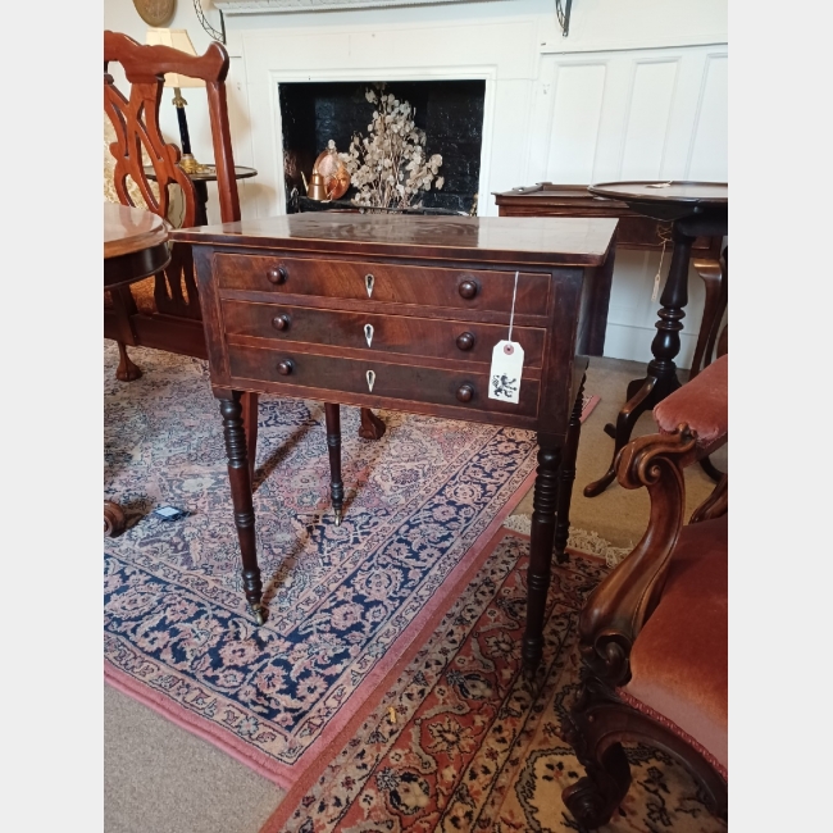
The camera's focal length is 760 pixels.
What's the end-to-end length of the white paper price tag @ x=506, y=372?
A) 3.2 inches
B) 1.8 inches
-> A
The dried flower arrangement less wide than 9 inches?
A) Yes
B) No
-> B
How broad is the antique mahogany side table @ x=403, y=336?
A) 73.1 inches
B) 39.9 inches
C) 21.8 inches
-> C
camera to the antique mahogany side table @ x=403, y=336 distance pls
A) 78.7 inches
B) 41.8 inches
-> B
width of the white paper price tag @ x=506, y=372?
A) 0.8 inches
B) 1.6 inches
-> B
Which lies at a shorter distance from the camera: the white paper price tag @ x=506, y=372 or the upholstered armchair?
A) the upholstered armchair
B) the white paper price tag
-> A
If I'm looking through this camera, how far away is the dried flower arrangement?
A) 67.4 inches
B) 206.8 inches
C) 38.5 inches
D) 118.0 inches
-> D
